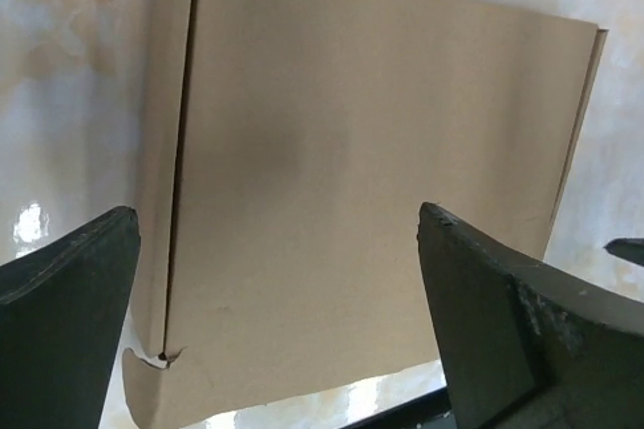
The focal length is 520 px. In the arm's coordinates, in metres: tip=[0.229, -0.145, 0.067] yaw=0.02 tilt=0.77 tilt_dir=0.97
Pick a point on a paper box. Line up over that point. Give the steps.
Paper box: at (360, 191)
Where the gripper would land: (241, 194)
Gap right in the image ≈ 0.048 m
Gap up in the image ≈ -0.007 m
Image right, in the arm's axes = (cos(yaw), sin(yaw)) = (cos(0.02), sin(0.02)) = (1.000, 0.020)
Image up, in the arm's axes = (-sin(yaw), cos(yaw)) = (-0.020, 1.000)
Move = gap right × image right + gap up × image up = 0.048 × (1.000, 0.020) + (-0.007) × (-0.020, 1.000) = (0.048, -0.006) m
Goal = tip + move = (0.229, -0.145) + (0.048, -0.006) = (0.277, -0.151) m
Length of the move = √(0.048² + (-0.006)²) = 0.048 m
Lined up already (within 0.02 m)? 0.048 ≥ 0.02, so no
